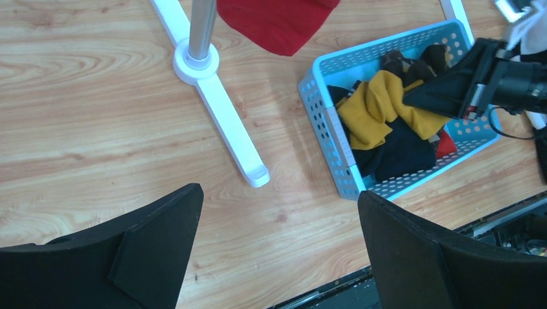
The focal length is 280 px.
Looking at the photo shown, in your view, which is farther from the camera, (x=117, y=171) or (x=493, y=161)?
(x=493, y=161)

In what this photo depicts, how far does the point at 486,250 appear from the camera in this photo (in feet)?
0.227

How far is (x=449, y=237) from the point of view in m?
0.081

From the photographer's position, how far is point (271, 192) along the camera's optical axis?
1.320 ft

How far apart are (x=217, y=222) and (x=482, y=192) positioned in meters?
0.514

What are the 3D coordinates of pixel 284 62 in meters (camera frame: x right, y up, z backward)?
(0.010, 0.146, -0.426)

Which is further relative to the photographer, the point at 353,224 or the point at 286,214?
the point at 353,224

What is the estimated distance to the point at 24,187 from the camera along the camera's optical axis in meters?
0.309

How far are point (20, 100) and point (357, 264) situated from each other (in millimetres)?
497

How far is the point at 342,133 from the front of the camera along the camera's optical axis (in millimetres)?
362

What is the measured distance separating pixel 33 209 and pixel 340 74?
443mm

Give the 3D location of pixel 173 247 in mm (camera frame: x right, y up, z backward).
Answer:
(-42, -37, -113)

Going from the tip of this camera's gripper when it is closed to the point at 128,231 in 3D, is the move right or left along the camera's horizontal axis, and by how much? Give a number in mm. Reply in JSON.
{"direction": "left", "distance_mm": 44}

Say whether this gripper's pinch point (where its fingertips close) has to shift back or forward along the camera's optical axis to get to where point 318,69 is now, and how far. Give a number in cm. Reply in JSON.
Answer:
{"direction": "forward", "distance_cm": 20.3}

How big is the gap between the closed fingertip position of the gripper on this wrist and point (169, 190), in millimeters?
252

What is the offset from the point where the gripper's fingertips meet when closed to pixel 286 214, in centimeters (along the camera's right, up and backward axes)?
(1.2, -6.4, -25.7)

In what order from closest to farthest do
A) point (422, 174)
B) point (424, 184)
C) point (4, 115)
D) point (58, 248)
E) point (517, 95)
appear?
point (58, 248) < point (4, 115) < point (517, 95) < point (422, 174) < point (424, 184)

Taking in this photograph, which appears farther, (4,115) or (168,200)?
(4,115)

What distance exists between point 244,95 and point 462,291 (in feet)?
1.216

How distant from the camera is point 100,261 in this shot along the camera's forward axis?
67 millimetres

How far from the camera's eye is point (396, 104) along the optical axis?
39.8 cm

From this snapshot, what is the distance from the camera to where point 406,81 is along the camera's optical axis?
408mm

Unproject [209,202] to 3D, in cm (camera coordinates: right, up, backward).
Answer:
(-9.2, -6.0, -37.3)

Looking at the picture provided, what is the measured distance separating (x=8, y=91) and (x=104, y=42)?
117 millimetres

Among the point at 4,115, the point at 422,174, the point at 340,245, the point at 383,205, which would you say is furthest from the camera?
the point at 340,245

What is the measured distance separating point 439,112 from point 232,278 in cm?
36.3

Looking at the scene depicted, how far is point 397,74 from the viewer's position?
1.333 feet
